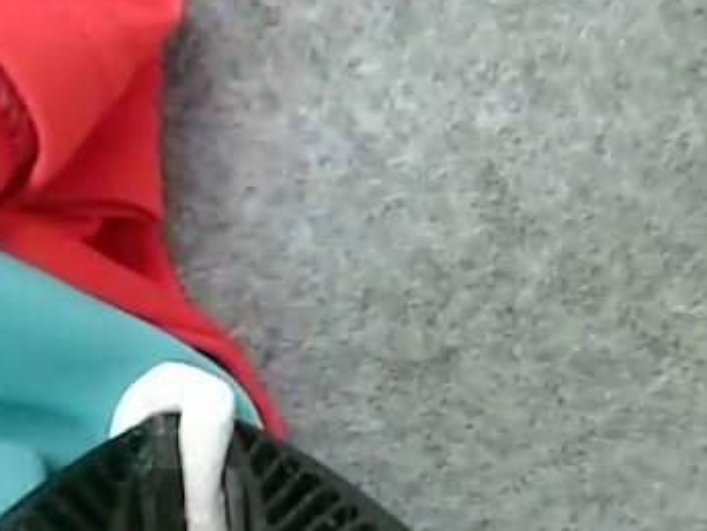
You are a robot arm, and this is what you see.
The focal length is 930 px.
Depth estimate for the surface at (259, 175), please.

13.8 centimetres.

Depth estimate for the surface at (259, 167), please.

13.7 centimetres.

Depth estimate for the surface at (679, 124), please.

14.3 centimetres.

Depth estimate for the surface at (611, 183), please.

14.3 centimetres.

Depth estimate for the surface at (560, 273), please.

14.4 centimetres.

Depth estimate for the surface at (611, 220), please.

14.4 centimetres.

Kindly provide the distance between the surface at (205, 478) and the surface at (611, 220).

7.1 centimetres.

